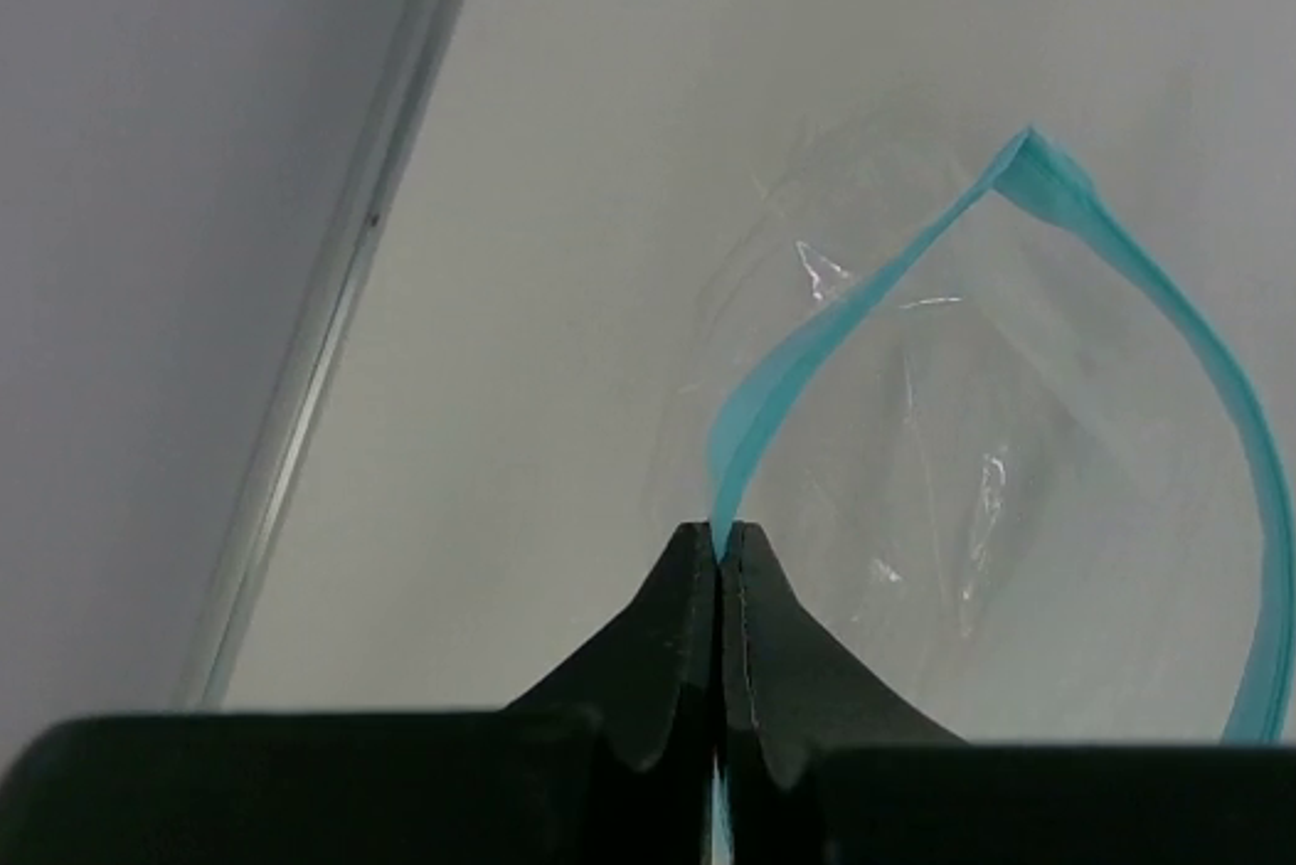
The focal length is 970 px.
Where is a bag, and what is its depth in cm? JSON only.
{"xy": [1001, 454], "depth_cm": 29.3}
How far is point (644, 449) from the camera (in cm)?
34.6
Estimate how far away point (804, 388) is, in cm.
31.9
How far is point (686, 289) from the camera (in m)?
0.344
